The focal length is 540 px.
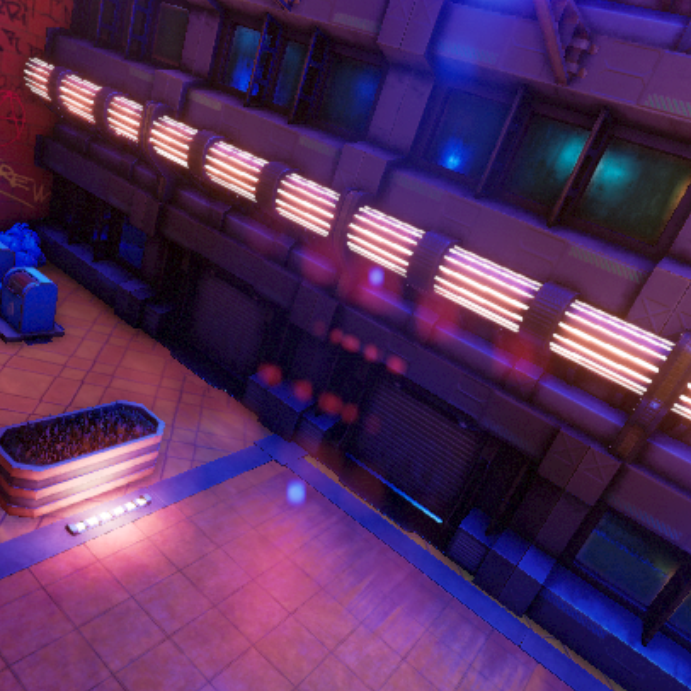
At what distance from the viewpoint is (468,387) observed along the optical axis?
8453mm

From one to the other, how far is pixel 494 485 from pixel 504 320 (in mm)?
3042

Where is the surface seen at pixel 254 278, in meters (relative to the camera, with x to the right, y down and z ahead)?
(-1.78, -1.29, 10.66)

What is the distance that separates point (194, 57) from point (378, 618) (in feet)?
36.2

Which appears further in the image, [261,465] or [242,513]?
[261,465]

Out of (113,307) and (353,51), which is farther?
(113,307)

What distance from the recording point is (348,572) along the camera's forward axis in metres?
7.94

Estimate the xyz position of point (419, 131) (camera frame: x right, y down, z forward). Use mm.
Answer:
(1191, -3432, 8979)

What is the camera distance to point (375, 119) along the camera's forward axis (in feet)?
30.4

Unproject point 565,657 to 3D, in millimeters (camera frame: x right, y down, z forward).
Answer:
(3228, 4592, 7809)

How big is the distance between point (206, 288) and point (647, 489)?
30.6 ft

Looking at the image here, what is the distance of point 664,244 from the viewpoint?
23.8 ft

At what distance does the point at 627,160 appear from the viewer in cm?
756

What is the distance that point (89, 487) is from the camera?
744cm

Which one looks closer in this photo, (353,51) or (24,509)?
(24,509)

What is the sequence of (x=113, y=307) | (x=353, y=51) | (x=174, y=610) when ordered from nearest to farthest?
(x=174, y=610)
(x=353, y=51)
(x=113, y=307)

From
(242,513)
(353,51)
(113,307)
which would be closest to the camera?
(242,513)

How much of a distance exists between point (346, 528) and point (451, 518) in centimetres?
190

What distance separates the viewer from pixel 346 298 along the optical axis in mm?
9641

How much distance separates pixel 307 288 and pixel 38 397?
4.99 m

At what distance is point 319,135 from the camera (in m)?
9.69

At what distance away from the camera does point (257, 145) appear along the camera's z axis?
10.2 m

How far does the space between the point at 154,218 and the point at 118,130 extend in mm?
1916
